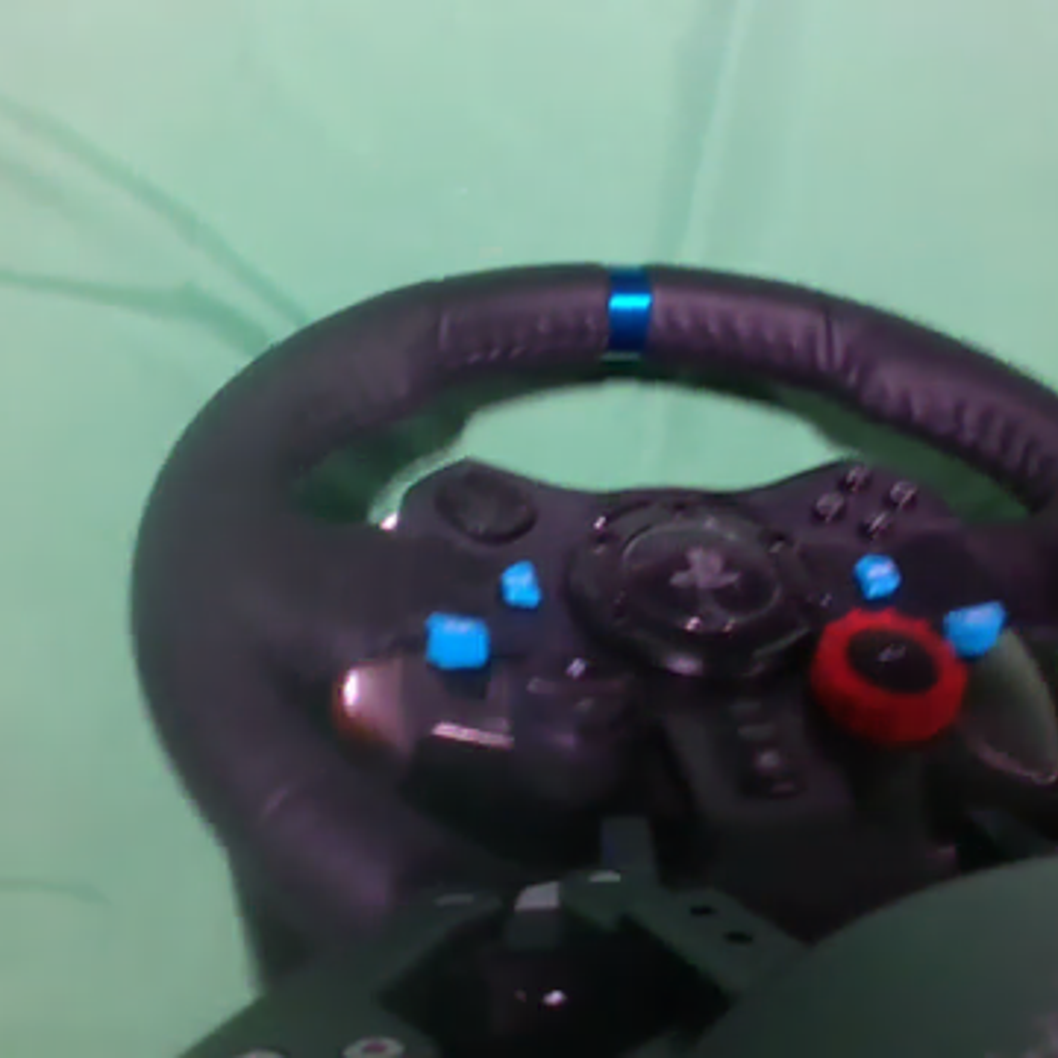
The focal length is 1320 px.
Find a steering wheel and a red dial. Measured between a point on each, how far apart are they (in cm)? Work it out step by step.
Steering wheel: at (533, 662), depth ≈ 31.2 cm
Red dial: at (886, 671), depth ≈ 31.2 cm
Gap across the image ≈ 8.3 cm
Depth gap = 31.2 − 31.2 = 0.0 cm
Total distance = √(gap across the image² + depth gap²) = √(8.3² + 0.0²) = 8.3 cm
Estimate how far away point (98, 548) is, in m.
0.49
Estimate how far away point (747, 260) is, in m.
0.49
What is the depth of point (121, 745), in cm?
49.5
